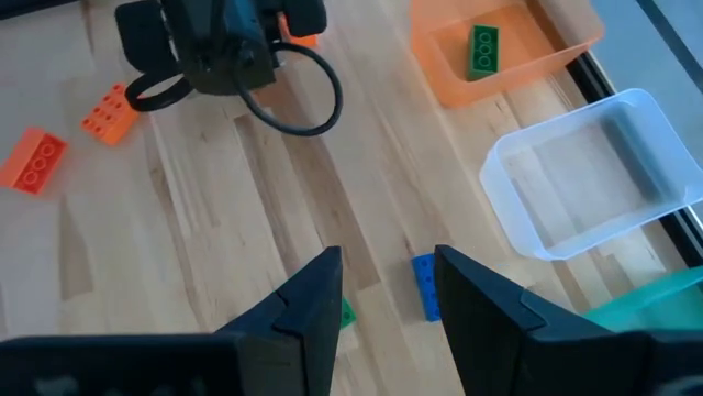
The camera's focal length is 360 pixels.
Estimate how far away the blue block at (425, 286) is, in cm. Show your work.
Real size ≈ 6.4 cm
Edges: (422, 255), (429, 321)
Size in the image = √((429 - 422)² + (321 - 255)²) = 66 px
Depth = focal length × real size / size in the image = 360 × 6.4 / 66 = 34.9 cm
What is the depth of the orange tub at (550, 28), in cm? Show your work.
Real size ≈ 19.0 cm
Edges: (414, 53), (581, 53)
Size in the image = 581 - 414 = 167 px
Depth = focal length × real size / size in the image = 360 × 19.0 / 167 = 41.0 cm
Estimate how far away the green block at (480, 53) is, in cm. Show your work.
Real size ≈ 3.5 cm
Edges: (469, 53), (498, 53)
Size in the image = 498 - 469 = 29 px
Depth = focal length × real size / size in the image = 360 × 3.5 / 29 = 43.4 cm
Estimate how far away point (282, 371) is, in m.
0.049
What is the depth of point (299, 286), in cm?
7.7
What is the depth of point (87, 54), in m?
0.414
